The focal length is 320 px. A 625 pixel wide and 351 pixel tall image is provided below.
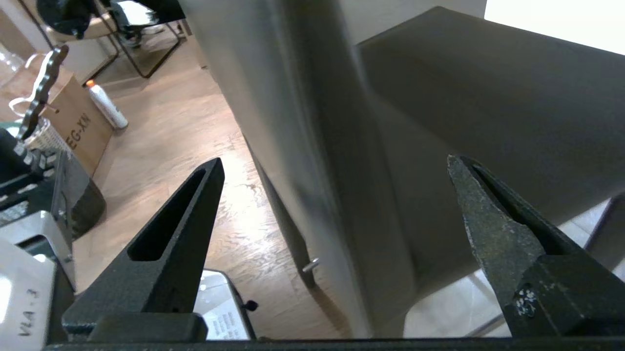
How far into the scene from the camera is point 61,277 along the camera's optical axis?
0.399 m

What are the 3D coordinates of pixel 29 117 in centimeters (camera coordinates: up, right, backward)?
(19.7, -93.1, -103.1)

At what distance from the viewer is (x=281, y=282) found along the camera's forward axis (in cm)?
84.7

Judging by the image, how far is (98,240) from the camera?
3.706 feet

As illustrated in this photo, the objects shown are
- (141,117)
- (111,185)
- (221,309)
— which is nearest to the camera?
(221,309)

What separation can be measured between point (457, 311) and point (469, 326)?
38mm

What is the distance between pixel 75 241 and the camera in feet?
3.795

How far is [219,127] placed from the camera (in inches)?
57.89

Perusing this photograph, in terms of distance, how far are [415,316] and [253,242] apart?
0.495 m

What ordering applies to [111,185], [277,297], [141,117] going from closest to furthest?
[277,297]
[111,185]
[141,117]

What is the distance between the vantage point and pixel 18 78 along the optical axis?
4.087 feet

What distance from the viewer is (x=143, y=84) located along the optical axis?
83.19 inches

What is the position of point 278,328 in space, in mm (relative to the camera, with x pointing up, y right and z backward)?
(-366, -86, -764)

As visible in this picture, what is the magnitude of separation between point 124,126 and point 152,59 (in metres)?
0.909

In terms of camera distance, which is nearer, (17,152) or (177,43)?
(17,152)

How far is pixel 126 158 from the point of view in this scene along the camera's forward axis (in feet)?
4.902

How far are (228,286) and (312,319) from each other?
0.259 meters

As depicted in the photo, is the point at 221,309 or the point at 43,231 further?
the point at 221,309

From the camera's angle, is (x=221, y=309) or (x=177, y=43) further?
(x=177, y=43)

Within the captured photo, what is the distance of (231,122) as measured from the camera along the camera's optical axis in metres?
1.489

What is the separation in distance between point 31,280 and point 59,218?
0.140 meters

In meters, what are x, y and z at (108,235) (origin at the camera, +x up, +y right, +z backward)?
(-0.209, -0.736, -1.131)

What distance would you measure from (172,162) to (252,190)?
0.473 meters
